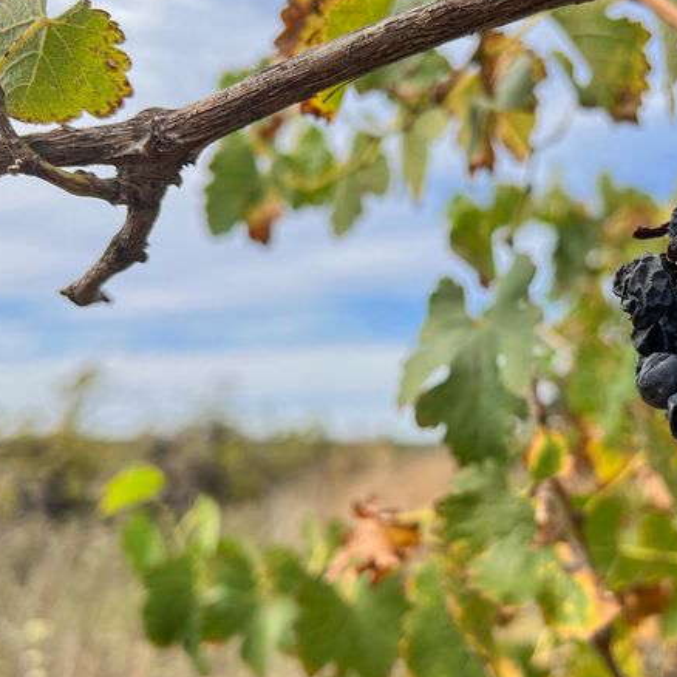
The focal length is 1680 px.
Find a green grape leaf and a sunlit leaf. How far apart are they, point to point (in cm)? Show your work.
Green grape leaf: at (475, 365), depth ≈ 56.6 cm
Sunlit leaf: at (51, 51), depth ≈ 37.5 cm
Gap in the image plane ≈ 12.1 cm
Depth gap = 56.6 - 37.5 = 19.1 cm
Distance = √(gap in the image plane² + depth gap²) = √(12.1² + 19.1²) = 22.6 cm
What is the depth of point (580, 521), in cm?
61.7
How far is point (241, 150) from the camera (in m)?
0.743
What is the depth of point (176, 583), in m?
0.721
